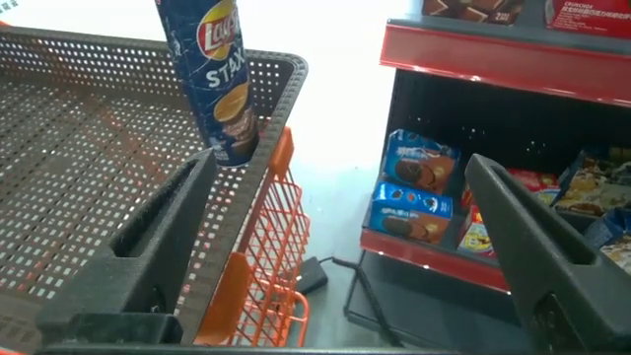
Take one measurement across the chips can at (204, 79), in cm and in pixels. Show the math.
Real size ~ 6.1 cm
Edges: (182, 87), (247, 67)
Size in pixels = sqrt((247 - 182)**2 + (87 - 67)**2) = 68 px
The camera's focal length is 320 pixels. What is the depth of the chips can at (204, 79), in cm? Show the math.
Depth = focal length * real size / size in pixels = 320 * 6.1 / 68 = 28.7 cm
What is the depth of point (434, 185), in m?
0.663
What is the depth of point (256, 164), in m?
0.272
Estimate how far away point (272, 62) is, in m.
0.382
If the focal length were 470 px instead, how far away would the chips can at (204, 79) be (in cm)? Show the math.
Depth = focal length * real size / size in pixels = 470 * 6.1 / 68 = 42.2 cm
